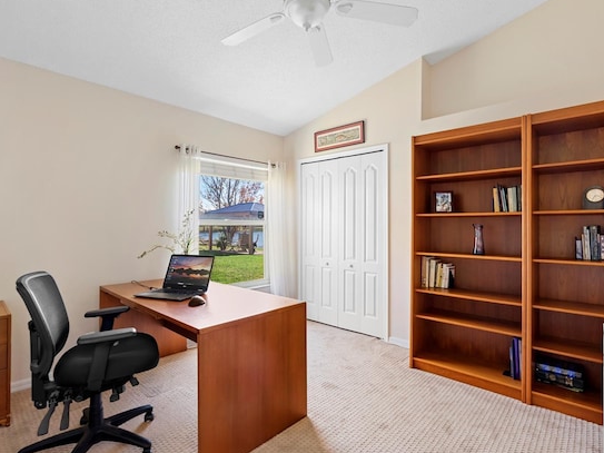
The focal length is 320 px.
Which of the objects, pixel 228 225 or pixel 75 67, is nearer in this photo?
pixel 75 67

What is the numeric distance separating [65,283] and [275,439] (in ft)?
6.98

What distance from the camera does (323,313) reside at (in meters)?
4.23

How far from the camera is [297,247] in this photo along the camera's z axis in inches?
179

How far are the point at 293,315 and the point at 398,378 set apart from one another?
1304 millimetres

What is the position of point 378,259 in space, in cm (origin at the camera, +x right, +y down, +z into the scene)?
(87, 38, 364)

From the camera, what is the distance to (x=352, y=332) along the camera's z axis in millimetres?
3874

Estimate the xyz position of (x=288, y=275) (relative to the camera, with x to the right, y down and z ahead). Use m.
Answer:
(-0.18, 0.68, 4.49)

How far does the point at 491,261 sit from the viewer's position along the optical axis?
2.90 metres

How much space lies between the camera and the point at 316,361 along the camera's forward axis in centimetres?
310

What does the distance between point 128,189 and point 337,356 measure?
2.59 meters

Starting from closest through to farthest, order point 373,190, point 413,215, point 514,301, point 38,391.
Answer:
1. point 38,391
2. point 514,301
3. point 413,215
4. point 373,190

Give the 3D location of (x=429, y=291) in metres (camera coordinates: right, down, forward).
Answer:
(1.16, 0.58, 2.91)

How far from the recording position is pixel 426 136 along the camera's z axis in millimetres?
2880

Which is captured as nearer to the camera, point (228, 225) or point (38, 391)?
point (38, 391)

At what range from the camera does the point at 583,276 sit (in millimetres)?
2452

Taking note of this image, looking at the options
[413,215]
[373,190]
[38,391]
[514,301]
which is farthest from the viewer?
[373,190]

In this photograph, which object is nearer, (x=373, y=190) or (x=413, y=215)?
(x=413, y=215)

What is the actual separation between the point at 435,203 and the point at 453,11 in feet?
5.19

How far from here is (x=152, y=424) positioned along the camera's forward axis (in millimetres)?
2082

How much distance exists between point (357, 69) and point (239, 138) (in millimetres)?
1610

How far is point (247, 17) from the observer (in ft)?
7.83

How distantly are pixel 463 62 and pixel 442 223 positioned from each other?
158cm
